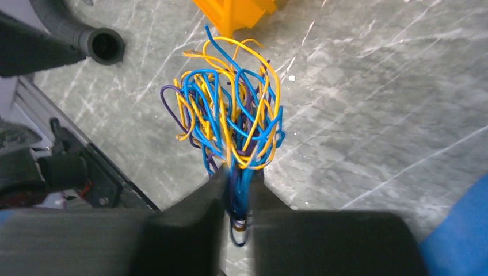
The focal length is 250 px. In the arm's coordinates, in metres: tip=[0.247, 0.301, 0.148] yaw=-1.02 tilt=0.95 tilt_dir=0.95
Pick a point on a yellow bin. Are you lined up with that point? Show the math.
Yellow bin: at (232, 14)
Spot straight below the gripper: (303, 152)
Error right in the image ≈ -0.052 m
Error up in the image ≈ 0.134 m
Image right, in the arm's axes = (cos(yaw), sin(yaw)) = (cos(-1.02), sin(-1.02)) = (0.523, -0.852)
Image up, in the arm's axes = (-sin(yaw), cos(yaw)) = (0.852, 0.523)
Move = error right × image right + error up × image up = -0.052 × (0.523, -0.852) + 0.134 × (0.852, 0.523) = (0.087, 0.114) m
Target = tip + move = (0.247, 0.301) + (0.087, 0.114) = (0.334, 0.415) m
Distance to move = √(0.087² + 0.114²) = 0.143 m
Lined up (within 0.02 m)? 0.143 ≥ 0.02, so no
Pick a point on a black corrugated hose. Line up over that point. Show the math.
Black corrugated hose: at (100, 42)
Spot straight below the gripper: (303, 152)
Error right in the image ≈ -0.299 m
Error up in the image ≈ 0.155 m
Image right, in the arm's axes = (cos(yaw), sin(yaw)) = (cos(-1.02), sin(-1.02)) = (0.523, -0.852)
Image up, in the arm's axes = (-sin(yaw), cos(yaw)) = (0.852, 0.523)
Move = error right × image right + error up × image up = -0.299 × (0.523, -0.852) + 0.155 × (0.852, 0.523) = (-0.024, 0.336) m
Target = tip + move = (0.247, 0.301) + (-0.024, 0.336) = (0.223, 0.637) m
Distance to move = √((-0.024)² + 0.336²) = 0.337 m
Lined up already (within 0.02 m)? 0.337 ≥ 0.02, so no
